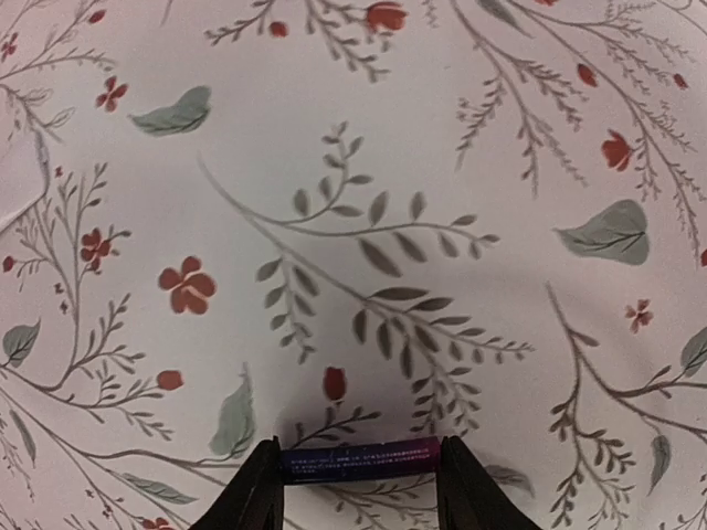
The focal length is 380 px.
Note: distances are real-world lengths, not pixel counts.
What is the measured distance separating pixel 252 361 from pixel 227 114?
0.068 metres

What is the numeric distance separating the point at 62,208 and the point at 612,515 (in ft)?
0.727

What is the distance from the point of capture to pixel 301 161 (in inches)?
3.69

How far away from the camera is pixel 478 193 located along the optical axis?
0.092 meters

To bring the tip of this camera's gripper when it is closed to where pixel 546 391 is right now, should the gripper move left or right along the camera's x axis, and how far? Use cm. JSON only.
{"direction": "right", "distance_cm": 5.3}

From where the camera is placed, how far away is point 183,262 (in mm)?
96

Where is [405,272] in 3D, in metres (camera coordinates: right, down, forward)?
(0.013, 0.002, 0.094)

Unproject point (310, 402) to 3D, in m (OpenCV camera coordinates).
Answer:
(-0.012, 0.038, 0.097)

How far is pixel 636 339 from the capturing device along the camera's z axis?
0.092 metres

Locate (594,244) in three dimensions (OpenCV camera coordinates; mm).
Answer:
(67, -5, 91)

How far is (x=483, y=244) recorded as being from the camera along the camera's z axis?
0.093 m

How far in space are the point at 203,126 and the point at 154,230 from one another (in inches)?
1.27

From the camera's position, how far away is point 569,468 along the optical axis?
95 millimetres

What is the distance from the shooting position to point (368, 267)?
9.4 centimetres

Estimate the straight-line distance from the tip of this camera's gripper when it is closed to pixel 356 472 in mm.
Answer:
4

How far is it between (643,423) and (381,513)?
9.2 cm

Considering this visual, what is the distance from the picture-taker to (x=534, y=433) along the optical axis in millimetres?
95

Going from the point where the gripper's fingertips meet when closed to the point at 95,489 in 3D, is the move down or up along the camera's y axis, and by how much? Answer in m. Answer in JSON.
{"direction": "down", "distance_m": 0.034}

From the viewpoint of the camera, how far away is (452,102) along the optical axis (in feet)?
0.299

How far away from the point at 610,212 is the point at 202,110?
11.9 cm

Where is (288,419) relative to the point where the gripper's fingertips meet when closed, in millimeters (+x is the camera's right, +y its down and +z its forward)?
(-20, -10, 4)

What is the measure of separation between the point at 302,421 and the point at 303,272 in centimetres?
4.1
